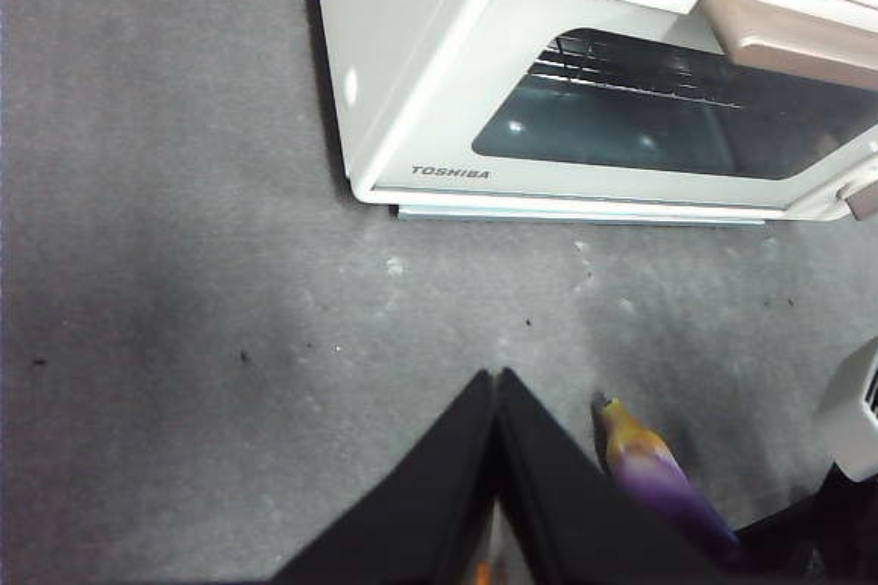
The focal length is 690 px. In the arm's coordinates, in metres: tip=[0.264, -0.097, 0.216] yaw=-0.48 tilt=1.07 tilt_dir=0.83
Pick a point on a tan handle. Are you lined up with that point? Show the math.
Tan handle: at (763, 35)
Spot straight below the gripper: (286, 582)
Gap right in the image ≈ 0.095 m
Gap up in the image ≈ 0.142 m
Image right, in the arm's axes = (cos(yaw), sin(yaw)) = (cos(-0.48), sin(-0.48)) = (0.887, -0.462)
Image up, in the arm's axes = (-sin(yaw), cos(yaw)) = (0.462, 0.887)
Move = gap right * image right + gap up * image up = 0.095 * (0.887, -0.462) + 0.142 * (0.462, 0.887) = (0.150, 0.082) m
Target = tip + move = (0.264, -0.097) + (0.150, 0.082) = (0.414, -0.015) m
Length of the move = sqrt(0.150^2 + 0.082^2) = 0.171 m
Lined up (within 0.02 m)? 0.171 >= 0.02, so no
